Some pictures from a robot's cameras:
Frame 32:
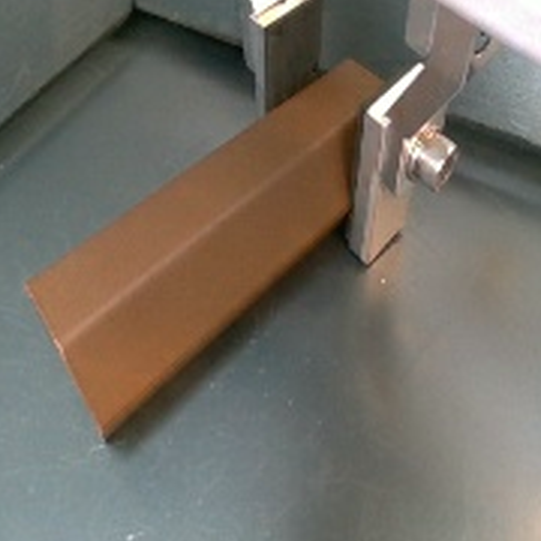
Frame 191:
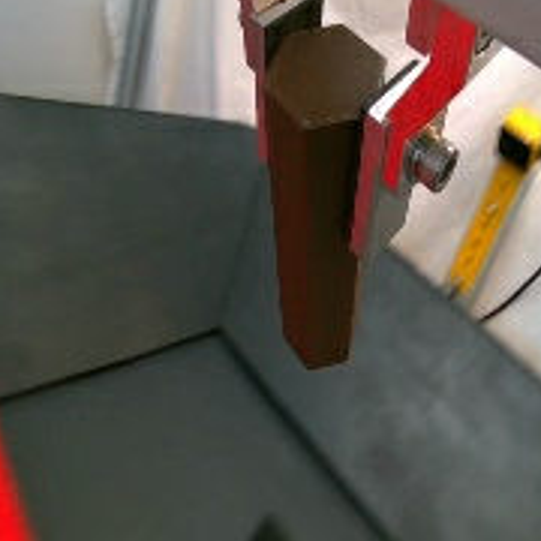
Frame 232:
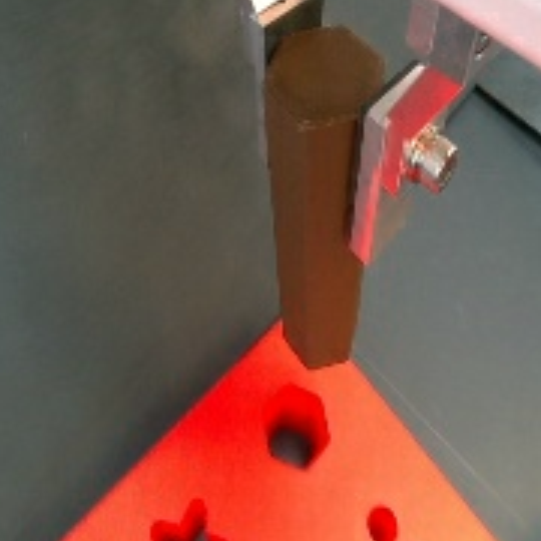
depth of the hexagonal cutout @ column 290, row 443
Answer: approx. 284 millimetres
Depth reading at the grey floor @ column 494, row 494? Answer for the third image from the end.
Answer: approx. 103 millimetres
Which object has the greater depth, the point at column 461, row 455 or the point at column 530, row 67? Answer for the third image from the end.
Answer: the point at column 530, row 67
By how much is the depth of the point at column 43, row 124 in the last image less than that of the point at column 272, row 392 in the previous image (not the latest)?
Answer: 314 millimetres
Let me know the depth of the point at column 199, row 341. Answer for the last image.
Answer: approx. 290 millimetres
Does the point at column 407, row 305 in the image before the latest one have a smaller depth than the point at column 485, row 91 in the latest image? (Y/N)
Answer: N
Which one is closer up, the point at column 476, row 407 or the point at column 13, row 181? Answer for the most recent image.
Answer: the point at column 13, row 181
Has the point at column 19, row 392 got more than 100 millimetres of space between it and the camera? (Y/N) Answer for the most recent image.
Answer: Y
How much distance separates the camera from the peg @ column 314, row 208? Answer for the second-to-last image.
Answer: approx. 130 millimetres
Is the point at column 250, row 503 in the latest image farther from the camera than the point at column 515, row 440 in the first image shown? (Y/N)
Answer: Y
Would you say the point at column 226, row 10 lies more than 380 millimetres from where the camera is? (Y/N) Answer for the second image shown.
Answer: Y
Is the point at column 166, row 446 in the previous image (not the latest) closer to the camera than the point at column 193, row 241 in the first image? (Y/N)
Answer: N
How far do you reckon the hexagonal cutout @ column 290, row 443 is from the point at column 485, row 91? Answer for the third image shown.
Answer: approx. 325 millimetres
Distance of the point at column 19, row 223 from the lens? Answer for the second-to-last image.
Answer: approx. 449 millimetres
